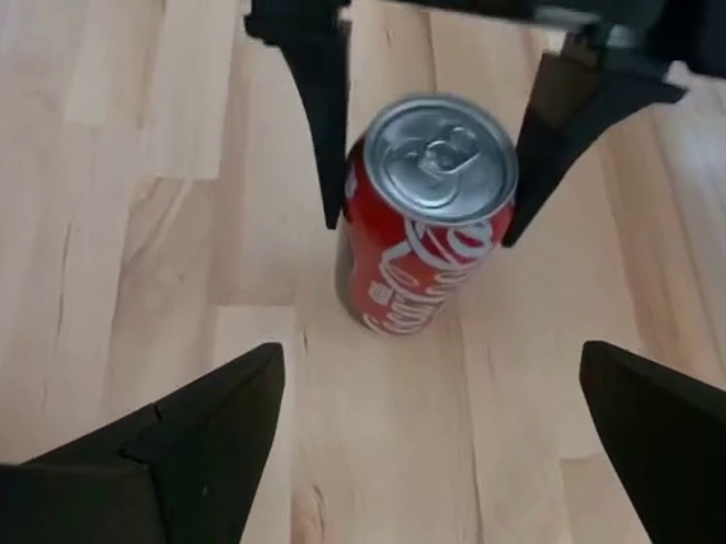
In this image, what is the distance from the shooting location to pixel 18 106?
29.8 centimetres

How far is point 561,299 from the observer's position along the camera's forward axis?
28.6 cm

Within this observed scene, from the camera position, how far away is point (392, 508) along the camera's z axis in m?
0.234

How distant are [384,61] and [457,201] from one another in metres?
0.221

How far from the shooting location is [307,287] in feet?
0.896

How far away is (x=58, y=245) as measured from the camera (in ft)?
0.880

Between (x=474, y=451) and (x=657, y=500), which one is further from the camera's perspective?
(x=474, y=451)

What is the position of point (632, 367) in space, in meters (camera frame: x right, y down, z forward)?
(0.049, 0.017, 0.086)

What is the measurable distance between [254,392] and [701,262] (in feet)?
1.071

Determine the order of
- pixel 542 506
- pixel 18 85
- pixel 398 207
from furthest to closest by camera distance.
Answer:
pixel 18 85 > pixel 542 506 > pixel 398 207

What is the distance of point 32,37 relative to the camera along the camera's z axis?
1.044ft

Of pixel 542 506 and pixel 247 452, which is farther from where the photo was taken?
pixel 542 506

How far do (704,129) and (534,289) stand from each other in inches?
8.11

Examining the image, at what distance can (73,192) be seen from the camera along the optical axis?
0.922ft

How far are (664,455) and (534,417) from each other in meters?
0.192

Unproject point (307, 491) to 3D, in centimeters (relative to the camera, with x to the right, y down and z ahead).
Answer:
(-2.6, 10.5, 23.4)

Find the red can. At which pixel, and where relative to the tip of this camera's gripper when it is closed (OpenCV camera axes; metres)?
(427, 212), offset (0.004, -0.038, 0.050)

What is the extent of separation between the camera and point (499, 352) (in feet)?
0.885
